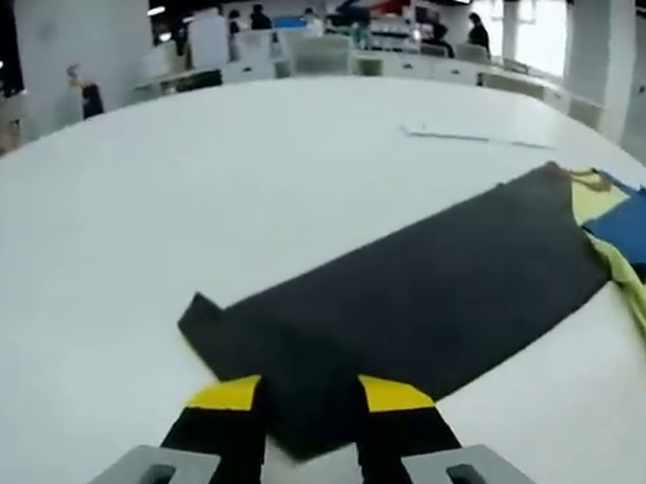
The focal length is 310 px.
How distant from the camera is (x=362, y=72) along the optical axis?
2094mm

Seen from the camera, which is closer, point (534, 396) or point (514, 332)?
point (534, 396)

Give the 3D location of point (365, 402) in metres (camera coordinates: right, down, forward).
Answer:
(0.014, 0.051, 0.087)

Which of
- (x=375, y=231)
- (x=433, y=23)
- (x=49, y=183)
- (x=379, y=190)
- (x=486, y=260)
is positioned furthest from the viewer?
(x=433, y=23)

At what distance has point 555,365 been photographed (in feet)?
0.388

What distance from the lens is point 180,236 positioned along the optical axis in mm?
212

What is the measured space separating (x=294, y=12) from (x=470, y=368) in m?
6.776

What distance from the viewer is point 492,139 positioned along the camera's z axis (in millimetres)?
393

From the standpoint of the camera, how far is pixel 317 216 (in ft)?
0.748

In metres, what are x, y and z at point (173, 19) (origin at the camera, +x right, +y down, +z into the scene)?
(-2.724, -4.238, 4.116)

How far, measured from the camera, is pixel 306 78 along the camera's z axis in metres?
0.812

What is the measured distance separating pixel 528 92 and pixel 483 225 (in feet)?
10.146

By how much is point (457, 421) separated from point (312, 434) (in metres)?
0.062

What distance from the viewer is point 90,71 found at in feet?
5.221

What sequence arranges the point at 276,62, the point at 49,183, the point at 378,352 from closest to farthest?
the point at 378,352 → the point at 49,183 → the point at 276,62

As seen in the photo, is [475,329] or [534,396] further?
[475,329]

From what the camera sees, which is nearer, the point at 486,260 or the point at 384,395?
the point at 384,395

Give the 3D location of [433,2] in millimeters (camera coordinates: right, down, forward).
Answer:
(2361, -4992, 4606)

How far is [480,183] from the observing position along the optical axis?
27.4 cm

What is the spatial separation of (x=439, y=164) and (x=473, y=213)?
98 millimetres

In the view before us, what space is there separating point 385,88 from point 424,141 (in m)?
0.391

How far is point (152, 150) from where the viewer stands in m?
0.383

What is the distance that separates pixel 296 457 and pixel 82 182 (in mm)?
430
